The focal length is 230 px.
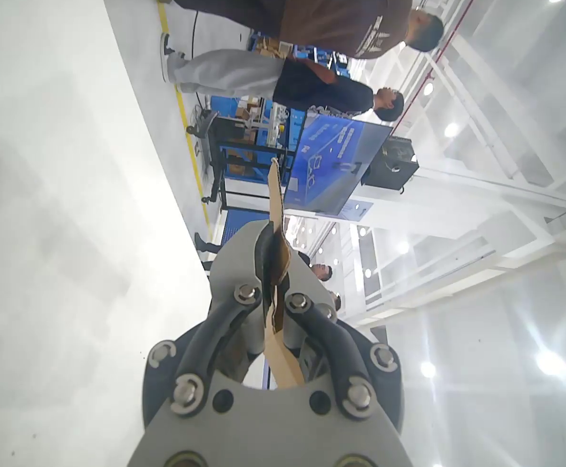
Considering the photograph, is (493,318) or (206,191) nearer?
(206,191)

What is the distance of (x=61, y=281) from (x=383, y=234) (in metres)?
5.934

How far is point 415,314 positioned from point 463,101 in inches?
162.05

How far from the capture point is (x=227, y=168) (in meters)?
3.328

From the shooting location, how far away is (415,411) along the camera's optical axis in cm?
404.7

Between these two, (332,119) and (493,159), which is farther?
(493,159)

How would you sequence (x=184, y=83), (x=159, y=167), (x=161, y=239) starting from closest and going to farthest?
(x=159, y=167)
(x=161, y=239)
(x=184, y=83)

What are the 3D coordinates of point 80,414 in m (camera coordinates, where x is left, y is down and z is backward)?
(0.234, 0.210, -0.224)

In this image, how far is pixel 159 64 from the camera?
1.383 meters

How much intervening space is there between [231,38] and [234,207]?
2477 millimetres

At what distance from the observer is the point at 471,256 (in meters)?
4.098

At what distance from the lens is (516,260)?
3.610 metres

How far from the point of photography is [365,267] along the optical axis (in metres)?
5.939

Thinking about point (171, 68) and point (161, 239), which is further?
point (171, 68)

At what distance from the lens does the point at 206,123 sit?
7.004ft

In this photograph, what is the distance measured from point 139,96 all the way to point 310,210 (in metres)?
2.346

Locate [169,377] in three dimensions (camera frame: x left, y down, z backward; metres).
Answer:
(0.034, 0.043, -0.064)

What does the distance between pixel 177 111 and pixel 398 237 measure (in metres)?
5.106

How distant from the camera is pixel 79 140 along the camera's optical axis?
0.599 ft

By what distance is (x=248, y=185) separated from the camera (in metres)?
3.642

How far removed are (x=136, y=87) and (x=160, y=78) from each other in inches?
12.15

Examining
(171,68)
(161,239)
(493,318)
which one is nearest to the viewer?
(161,239)

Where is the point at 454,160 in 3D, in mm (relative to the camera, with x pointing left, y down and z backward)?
(-3049, -1291, -4079)
